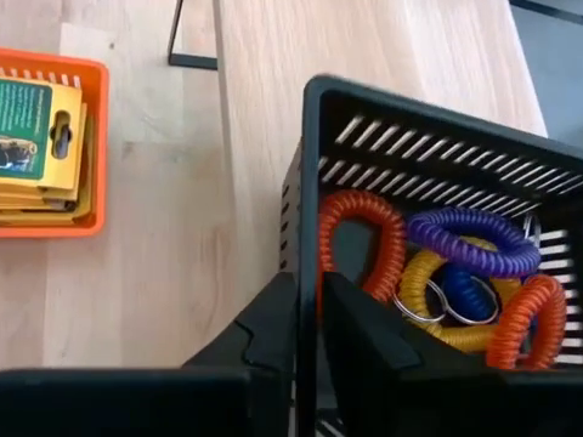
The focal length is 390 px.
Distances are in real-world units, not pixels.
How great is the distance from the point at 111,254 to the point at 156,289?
1.56 inches

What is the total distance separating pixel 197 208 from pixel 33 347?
0.463ft

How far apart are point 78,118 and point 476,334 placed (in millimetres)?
249

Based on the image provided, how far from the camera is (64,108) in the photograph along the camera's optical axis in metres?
0.235

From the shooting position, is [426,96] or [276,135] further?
[426,96]

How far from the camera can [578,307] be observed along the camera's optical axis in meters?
0.188

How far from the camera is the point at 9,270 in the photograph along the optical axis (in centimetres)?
23.9

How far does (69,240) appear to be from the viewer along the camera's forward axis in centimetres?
25.7

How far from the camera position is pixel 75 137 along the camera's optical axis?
0.233 meters

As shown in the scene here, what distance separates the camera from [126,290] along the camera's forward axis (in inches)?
10.35

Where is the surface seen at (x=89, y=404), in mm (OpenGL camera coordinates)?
(-18, -17, -34)

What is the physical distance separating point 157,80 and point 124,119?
0.045 metres

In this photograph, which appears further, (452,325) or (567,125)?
(567,125)

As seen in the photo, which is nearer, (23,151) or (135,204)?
(23,151)

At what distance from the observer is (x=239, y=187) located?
15.5 cm

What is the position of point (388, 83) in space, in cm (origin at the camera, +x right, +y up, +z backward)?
(4.8, 6.8, -20.1)

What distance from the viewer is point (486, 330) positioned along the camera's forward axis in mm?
171
